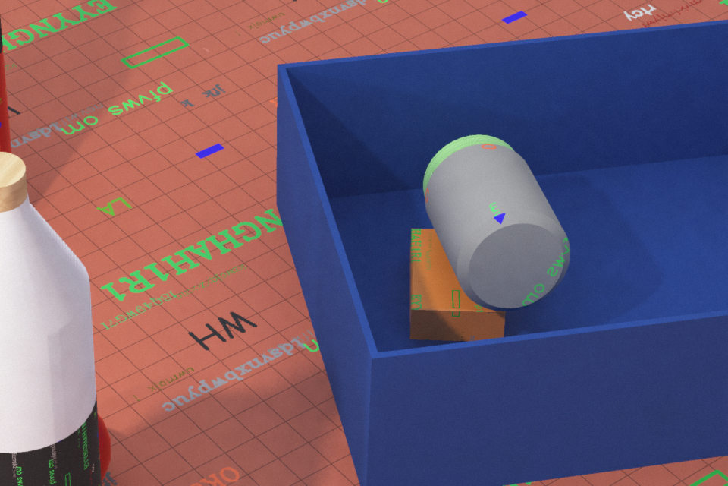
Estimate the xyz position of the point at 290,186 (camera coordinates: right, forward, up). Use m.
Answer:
(-0.050, 1.618, 0.038)

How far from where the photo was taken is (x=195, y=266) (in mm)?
1633

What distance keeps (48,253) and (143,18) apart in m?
0.660

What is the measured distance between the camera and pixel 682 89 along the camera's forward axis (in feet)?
5.566

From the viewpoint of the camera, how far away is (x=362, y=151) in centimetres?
167.0

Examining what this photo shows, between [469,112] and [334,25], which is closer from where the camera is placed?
[469,112]

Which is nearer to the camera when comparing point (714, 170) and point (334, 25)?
point (714, 170)

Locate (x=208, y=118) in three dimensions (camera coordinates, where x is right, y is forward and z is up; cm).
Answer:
(-11.5, 176.5, 9.2)

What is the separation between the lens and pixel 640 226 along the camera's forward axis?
1677 mm

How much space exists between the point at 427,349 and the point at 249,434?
167 millimetres

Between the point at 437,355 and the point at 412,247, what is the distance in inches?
8.69

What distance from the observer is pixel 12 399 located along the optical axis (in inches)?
49.07

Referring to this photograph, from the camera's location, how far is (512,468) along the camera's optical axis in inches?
57.96

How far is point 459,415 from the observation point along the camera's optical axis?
4.701ft

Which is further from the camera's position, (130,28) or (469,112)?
(130,28)

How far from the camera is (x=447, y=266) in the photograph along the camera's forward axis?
5.230 ft

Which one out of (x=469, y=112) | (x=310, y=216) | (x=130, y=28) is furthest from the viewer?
(x=130, y=28)

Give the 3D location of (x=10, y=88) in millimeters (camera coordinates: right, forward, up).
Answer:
(-264, 1787, 115)

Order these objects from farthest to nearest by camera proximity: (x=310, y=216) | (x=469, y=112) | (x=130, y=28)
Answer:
(x=130, y=28)
(x=469, y=112)
(x=310, y=216)

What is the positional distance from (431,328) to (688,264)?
198 mm

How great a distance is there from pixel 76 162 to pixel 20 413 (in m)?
0.489

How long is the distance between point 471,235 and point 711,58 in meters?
0.282

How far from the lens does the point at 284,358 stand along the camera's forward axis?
1.564 meters
